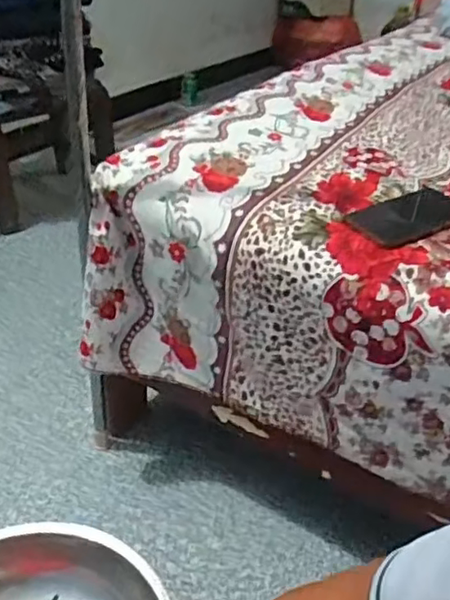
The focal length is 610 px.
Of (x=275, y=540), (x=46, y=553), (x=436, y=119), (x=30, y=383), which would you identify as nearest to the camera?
(x=46, y=553)

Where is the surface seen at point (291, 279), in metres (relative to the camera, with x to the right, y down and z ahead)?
(0.078, -0.024, 0.724)

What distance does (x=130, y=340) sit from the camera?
899 mm

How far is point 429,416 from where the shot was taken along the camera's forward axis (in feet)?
2.268

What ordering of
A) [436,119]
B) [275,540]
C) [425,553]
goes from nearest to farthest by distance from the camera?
[425,553] < [275,540] < [436,119]

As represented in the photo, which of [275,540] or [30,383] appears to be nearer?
[275,540]

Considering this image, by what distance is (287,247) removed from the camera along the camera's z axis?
73.1cm

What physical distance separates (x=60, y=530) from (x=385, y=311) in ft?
1.758

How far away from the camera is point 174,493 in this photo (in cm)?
100.9

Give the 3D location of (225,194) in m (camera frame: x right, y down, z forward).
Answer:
(0.001, -0.137, 0.809)

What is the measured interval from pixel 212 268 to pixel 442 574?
0.500 metres

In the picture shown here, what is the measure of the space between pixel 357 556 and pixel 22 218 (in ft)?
4.275

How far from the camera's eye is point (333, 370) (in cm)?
74.3

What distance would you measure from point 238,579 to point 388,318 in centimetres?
47.3

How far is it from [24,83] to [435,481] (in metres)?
1.267

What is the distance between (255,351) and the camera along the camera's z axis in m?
0.803

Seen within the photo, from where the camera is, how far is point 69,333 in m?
1.351

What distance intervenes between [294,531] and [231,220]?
50.8 centimetres

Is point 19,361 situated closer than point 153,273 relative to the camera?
No

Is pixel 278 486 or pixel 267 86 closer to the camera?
pixel 278 486

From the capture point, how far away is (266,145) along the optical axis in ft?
3.029

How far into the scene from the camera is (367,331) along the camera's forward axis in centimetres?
69.3

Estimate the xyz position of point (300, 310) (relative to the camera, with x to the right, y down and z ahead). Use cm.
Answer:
(9.1, 1.3, 73.2)
